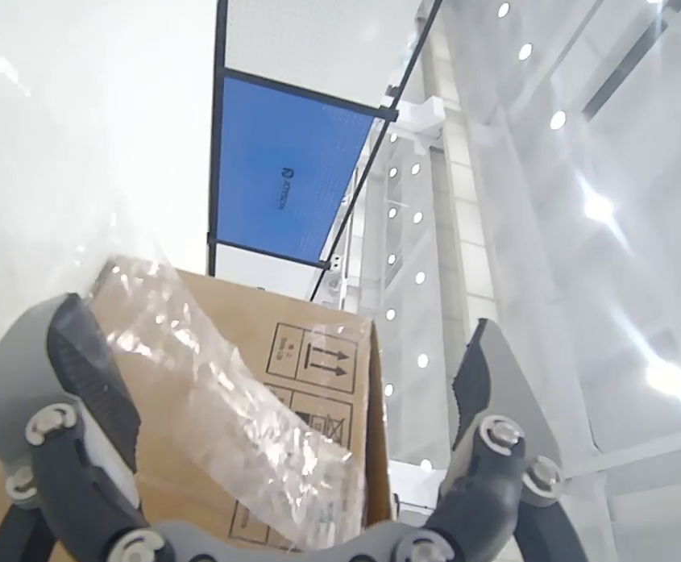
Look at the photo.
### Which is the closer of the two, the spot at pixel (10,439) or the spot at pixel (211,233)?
the spot at pixel (10,439)

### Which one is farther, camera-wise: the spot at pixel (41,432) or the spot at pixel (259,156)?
the spot at pixel (259,156)

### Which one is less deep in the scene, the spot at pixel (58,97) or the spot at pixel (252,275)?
the spot at pixel (58,97)

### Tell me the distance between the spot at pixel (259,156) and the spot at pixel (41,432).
2752 mm

